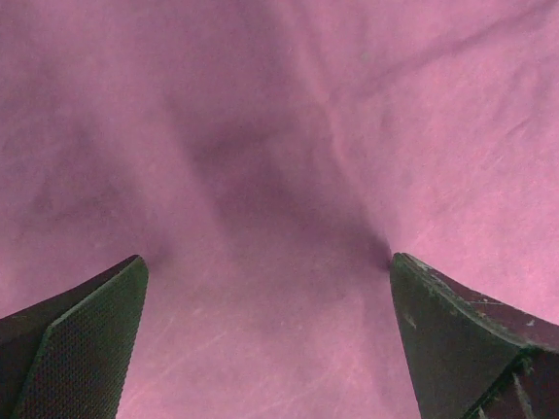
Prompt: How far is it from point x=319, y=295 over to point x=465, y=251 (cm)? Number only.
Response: 6.0

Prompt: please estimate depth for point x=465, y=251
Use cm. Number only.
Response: 16.8

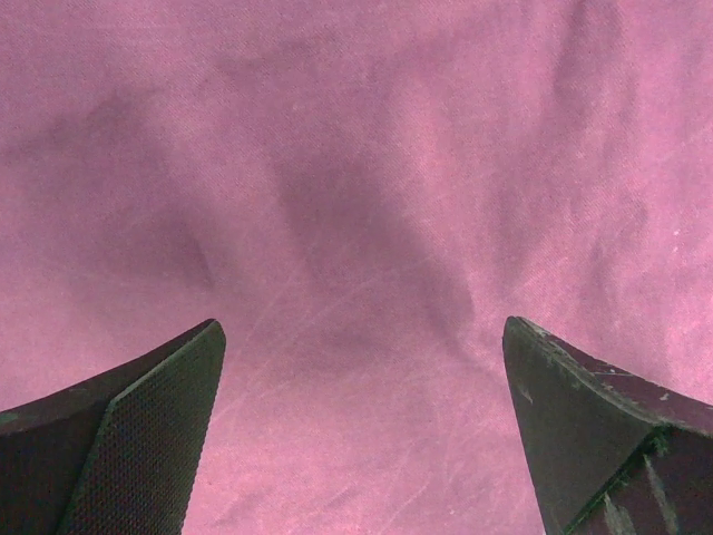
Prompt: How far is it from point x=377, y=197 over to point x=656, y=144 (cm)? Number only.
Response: 8.9

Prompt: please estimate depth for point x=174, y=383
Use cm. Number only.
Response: 11.0

